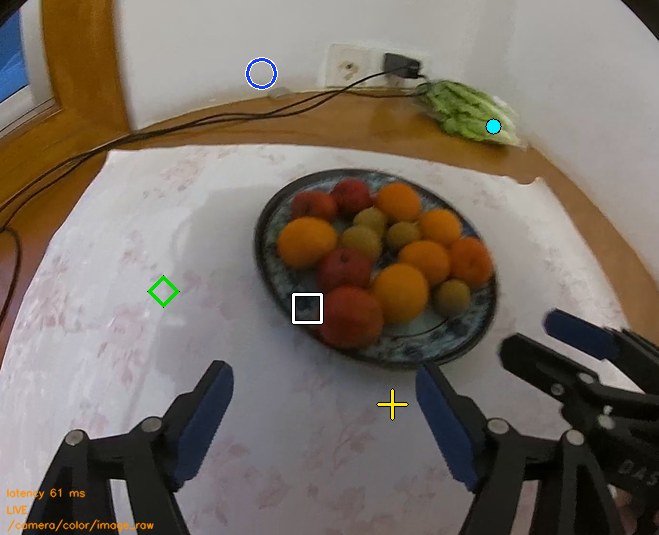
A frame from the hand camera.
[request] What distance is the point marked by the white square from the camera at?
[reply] 165mm.
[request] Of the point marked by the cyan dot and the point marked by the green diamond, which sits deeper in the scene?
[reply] The point marked by the cyan dot.
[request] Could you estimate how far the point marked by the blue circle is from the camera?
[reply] 381mm.
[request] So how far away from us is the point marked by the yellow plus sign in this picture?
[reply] 145mm.
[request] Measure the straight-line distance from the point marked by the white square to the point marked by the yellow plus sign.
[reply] 73mm.
